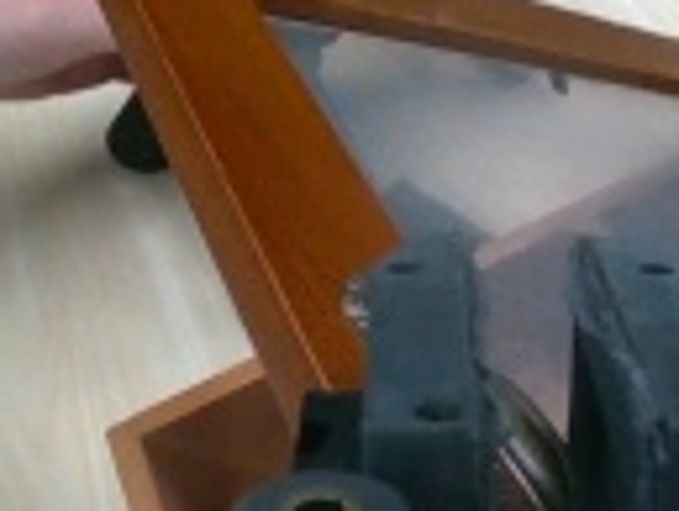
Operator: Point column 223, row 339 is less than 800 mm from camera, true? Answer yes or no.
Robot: Yes.
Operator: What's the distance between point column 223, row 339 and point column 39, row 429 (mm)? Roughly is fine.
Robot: 62 mm.
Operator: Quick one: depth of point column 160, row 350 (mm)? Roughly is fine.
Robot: 366 mm.
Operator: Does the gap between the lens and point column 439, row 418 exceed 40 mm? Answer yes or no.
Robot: Yes.
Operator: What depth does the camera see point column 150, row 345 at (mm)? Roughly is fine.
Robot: 369 mm.
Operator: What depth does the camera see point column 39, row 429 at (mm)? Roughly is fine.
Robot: 358 mm.
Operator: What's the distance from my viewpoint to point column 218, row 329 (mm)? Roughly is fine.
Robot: 367 mm.
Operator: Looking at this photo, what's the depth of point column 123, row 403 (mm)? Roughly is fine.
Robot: 356 mm.
